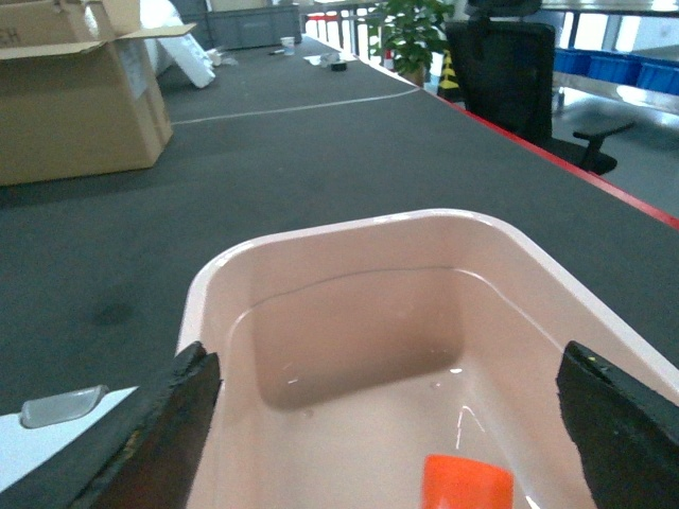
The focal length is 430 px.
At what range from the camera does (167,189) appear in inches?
32.04

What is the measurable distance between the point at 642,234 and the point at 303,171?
574 millimetres

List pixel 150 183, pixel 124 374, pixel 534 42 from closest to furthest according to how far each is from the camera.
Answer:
pixel 124 374 < pixel 150 183 < pixel 534 42

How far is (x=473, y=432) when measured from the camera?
33.1 cm

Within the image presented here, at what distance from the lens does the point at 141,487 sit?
0.224 feet

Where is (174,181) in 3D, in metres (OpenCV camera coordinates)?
(-0.340, -0.165, 0.842)

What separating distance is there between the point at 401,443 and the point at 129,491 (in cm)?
29.3

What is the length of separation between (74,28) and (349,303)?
0.800m

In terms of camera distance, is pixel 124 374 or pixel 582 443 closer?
pixel 582 443

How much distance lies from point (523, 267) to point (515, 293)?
22 mm

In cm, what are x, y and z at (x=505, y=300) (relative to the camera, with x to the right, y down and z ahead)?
(11.5, 2.6, 31.0)

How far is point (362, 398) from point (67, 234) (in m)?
0.585

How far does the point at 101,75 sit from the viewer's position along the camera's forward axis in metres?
0.792

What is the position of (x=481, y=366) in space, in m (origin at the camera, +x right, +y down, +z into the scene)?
(0.114, 0.086, 0.361)

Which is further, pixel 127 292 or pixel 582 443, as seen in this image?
pixel 127 292

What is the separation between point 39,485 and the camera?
0.192 feet

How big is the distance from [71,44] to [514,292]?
887 mm

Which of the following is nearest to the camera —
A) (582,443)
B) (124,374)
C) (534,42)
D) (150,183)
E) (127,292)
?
(582,443)

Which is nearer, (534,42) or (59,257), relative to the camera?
(59,257)

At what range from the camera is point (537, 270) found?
273mm

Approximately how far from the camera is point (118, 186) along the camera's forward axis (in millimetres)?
838

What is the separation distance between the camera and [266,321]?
34.3 cm

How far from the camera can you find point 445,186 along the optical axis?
74.1cm
